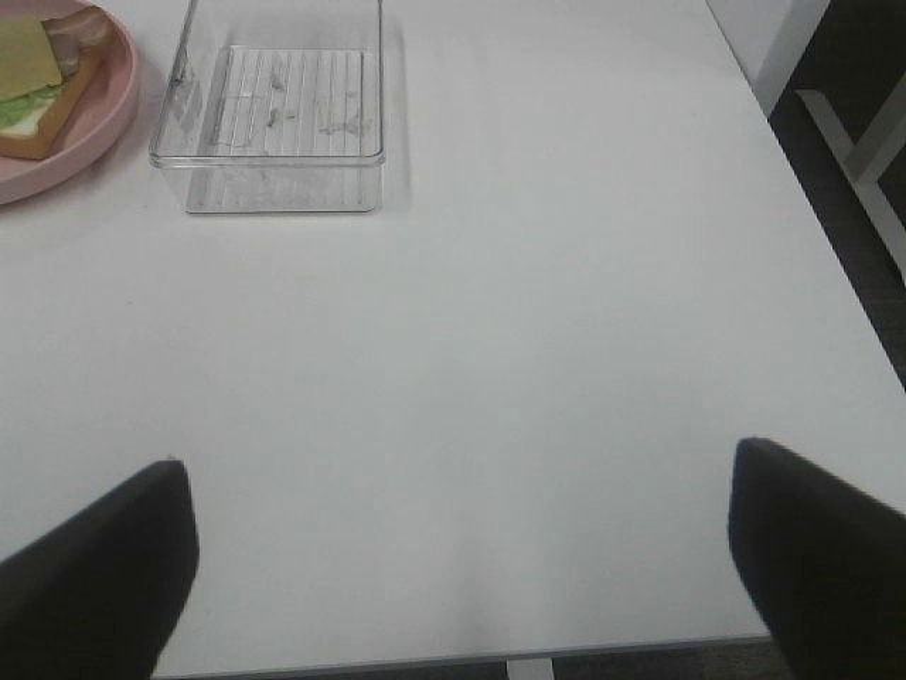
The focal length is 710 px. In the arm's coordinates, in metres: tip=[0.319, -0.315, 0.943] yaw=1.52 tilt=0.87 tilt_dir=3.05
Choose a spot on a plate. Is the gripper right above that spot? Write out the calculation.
Plate: pixel (85, 142)
Where the gripper would land: (413, 624)
Error right in the image ≈ -0.204 m
Error up in the image ≈ 0.268 m
Image right, in the arm's axes = (cos(yaw), sin(yaw)) = (cos(1.52), sin(1.52)) = (0.051, 0.999)
Image up, in the arm's axes = (-sin(yaw), cos(yaw)) = (-0.999, 0.051)
Move = error right × image right + error up × image up = -0.204 × (0.051, 0.999) + 0.268 × (-0.999, 0.051) = (-0.278, -0.190) m
Goal = tip + move = (0.319, -0.315) + (-0.278, -0.190) = (0.041, -0.505) m
Length of the move = √((-0.278)² + (-0.190)²) = 0.337 m
Lined up (within 0.02 m)? 0.337 ≥ 0.02, so no
